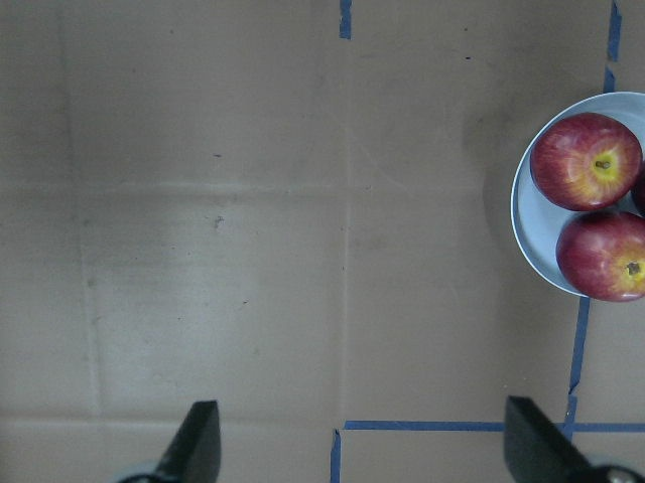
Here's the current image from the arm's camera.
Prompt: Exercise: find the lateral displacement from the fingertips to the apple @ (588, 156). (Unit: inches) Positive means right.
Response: 7.4

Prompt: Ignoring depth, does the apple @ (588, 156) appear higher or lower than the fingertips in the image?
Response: Higher

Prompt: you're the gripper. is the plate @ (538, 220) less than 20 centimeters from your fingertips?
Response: No

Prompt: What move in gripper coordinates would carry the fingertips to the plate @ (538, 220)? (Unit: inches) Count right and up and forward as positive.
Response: [7.2, 2.1, 10.7]

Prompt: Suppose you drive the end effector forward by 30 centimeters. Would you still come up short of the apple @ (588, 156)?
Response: No

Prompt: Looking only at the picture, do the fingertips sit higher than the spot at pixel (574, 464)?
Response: Yes

